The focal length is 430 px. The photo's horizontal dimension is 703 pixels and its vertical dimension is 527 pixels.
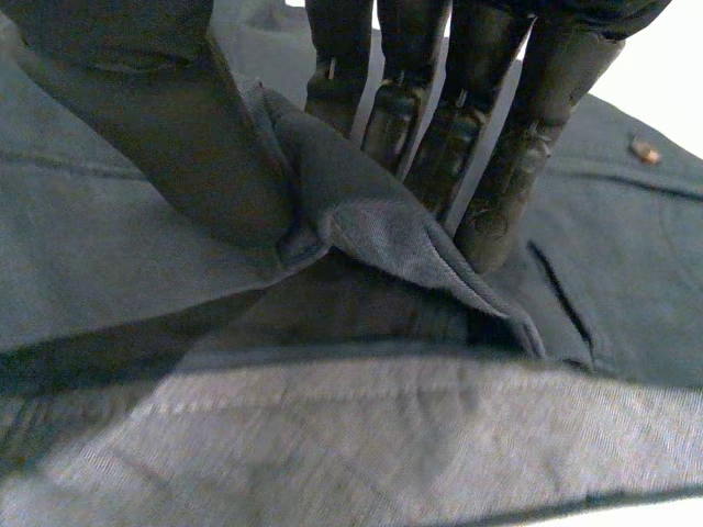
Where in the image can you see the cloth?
(363, 220)

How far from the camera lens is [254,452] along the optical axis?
218 mm

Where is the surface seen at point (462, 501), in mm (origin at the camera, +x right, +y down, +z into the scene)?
(59, 123, 218)

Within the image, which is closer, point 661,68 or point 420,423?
point 420,423

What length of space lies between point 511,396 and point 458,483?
0.061m

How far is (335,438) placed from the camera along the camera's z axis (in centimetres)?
22.8

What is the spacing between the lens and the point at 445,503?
0.217 meters

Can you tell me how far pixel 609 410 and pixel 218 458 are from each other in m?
0.226

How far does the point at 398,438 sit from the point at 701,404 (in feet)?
0.636

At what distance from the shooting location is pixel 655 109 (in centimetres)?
50.2

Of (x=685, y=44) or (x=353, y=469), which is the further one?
(x=685, y=44)

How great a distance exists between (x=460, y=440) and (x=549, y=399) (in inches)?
2.56

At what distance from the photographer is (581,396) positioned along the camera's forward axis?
0.260 meters

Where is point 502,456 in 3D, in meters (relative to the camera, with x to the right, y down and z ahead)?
(0.085, 0.107, 0.235)

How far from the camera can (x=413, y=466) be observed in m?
0.224

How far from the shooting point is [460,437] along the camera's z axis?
0.235m

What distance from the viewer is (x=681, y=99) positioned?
0.526 metres
